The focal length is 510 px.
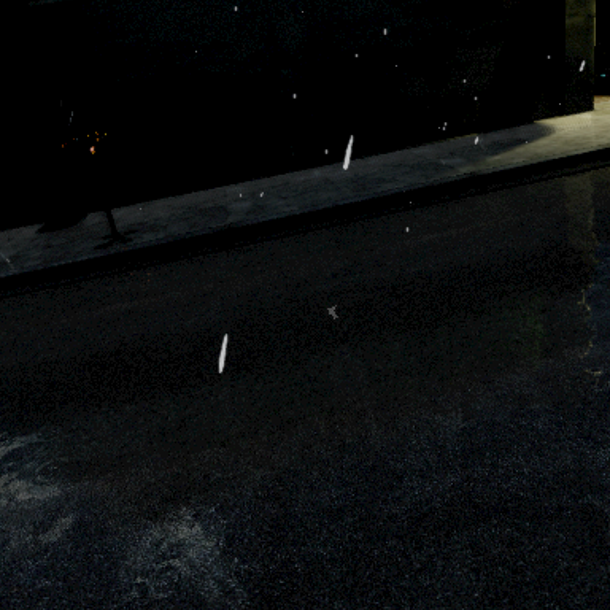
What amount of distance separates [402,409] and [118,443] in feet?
8.54

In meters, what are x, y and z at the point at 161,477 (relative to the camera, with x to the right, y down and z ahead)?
(-1.17, 1.38, 4.41)

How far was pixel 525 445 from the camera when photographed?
3.97 m

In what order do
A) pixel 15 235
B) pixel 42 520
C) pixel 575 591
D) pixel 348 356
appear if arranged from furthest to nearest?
pixel 15 235 → pixel 348 356 → pixel 42 520 → pixel 575 591

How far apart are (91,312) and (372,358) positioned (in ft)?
15.2

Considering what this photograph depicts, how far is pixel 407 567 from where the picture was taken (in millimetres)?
3320

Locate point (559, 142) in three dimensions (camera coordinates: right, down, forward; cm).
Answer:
(595, -380, 1130)

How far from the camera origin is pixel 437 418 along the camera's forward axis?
174 inches

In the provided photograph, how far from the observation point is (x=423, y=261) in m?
7.32

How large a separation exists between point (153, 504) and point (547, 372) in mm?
3506

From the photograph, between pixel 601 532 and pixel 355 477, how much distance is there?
1618 millimetres

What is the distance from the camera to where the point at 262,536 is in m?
3.72

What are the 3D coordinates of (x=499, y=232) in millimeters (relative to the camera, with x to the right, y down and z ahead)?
(3039, -1146, 7771)

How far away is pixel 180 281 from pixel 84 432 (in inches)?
139

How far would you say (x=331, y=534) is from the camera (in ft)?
11.9

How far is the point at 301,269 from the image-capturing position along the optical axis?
7864mm

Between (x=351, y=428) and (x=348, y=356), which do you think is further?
(x=348, y=356)

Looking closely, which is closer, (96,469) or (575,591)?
(575,591)

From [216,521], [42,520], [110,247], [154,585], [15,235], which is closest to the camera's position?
[154,585]

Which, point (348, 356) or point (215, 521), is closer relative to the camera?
point (215, 521)

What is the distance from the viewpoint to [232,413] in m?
4.98

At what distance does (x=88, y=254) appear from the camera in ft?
31.3

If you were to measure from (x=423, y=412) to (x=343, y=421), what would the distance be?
69 cm
